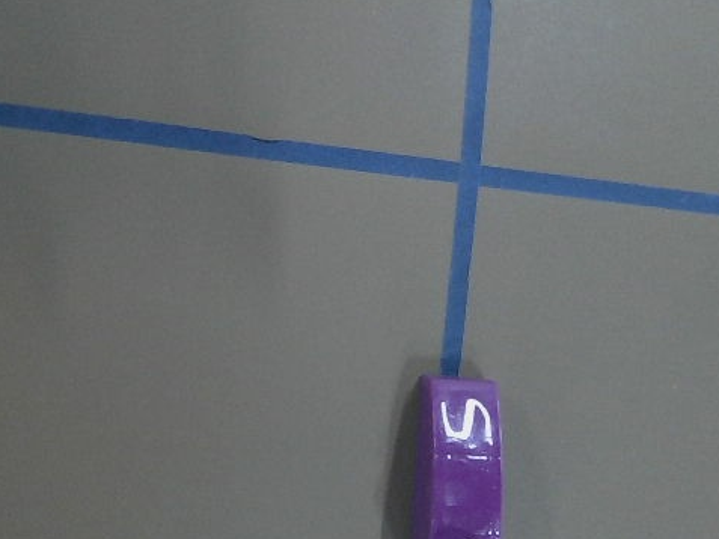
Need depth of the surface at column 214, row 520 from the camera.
About 31.3 centimetres.
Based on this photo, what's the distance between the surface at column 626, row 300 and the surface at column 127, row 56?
About 25.8 centimetres.
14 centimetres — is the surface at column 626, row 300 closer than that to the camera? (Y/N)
N.
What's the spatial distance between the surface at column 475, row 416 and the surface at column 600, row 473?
About 8.4 centimetres.
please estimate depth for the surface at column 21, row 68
About 31.1 centimetres.
